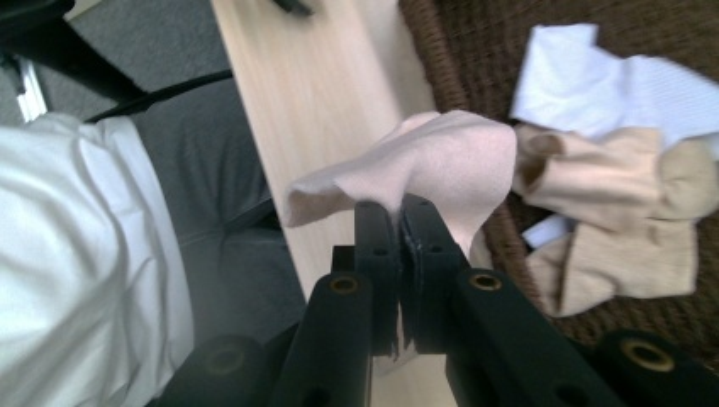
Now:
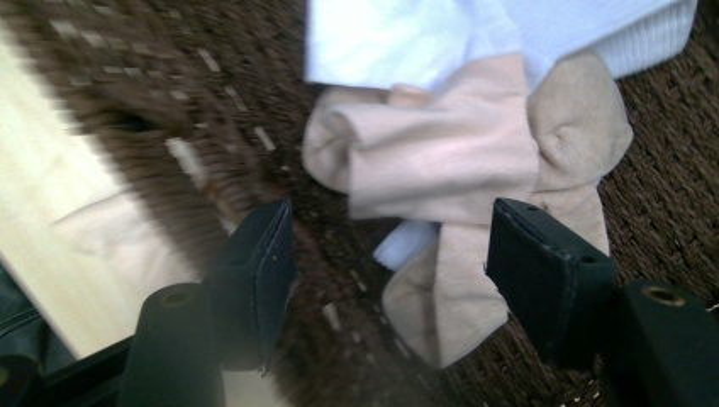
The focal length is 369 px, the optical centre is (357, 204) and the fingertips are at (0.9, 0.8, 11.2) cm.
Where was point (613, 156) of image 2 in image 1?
[707, 206]
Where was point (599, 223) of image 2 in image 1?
[690, 247]
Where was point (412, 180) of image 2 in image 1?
[580, 184]
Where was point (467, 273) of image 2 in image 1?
[592, 256]
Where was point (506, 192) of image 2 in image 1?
[632, 209]
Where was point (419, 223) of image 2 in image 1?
[562, 219]
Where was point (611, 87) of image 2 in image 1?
[715, 163]
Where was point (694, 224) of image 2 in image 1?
out of view
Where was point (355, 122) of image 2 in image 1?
[565, 142]
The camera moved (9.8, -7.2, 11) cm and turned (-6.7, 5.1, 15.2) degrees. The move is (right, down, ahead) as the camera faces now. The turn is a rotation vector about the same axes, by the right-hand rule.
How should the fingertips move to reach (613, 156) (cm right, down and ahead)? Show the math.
Same point in image 1: (707, 206)
Lens distortion: small
With the camera's turn undone = (707, 206) rotated by (6.7, -5.1, -15.2) degrees = (639, 82)
Disparity in y = 82 - 156 = -74 px
Pixels from centre = 82 - 204 = -122 px
Depth = (focal length × move down - pixels from centre × move ahead) / disparity = (369 × (-7.2) - (-122) × 11) / (-74) = (-2656.8 - (-1342)) / (-74) = -1314.8 / (-74) = 17.8 cm
Right of the camera = (x - centre x) × depth / focal length = (613 - 357) × 17.8 / 369 = 12.3 cm
Down from the camera = (y - centre y) × depth / focal length = (156 - 204) × 17.8 / 369 = -2.3 cm
From the fingertips = (right, down, depth) - fingertips = (12.3, -2.3, 17.8) - (0.9, 0.8, 11.2) = (11.4, -3.1, 6.6) cm
Would closing now pinch that exact spot? no
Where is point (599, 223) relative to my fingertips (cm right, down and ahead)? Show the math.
Same point in image 1: (690, 247)
Lens distortion: small
With the camera's turn undone = (690, 247) rotated by (6.7, -5.1, -15.2) degrees = (631, 124)
Disparity in y = 124 - 223 = -99 px
Pixels from centre = 124 - 204 = -80 px
Depth = (focal length × move down - pixels from centre × move ahead) / disparity = (369 × (-7.2) - (-80) × 11) / (-99) = (-2656.8 - (-880)) / (-99) = -1776.8 / (-99) = 17.9 cm
Right of the camera = (x - centre x) × depth / focal length = (599 - 357) × 17.9 / 369 = 11.7 cm
Down from the camera = (y - centre y) × depth / focal length = (223 - 204) × 17.9 / 369 = 0.9 cm
From the fingertips = (right, down, depth) - fingertips = (11.7, 0.9, 17.9) - (0.9, 0.8, 11.2) = (10.8, 0.1, 6.7) cm
Would closing now pinch that exact spot? no
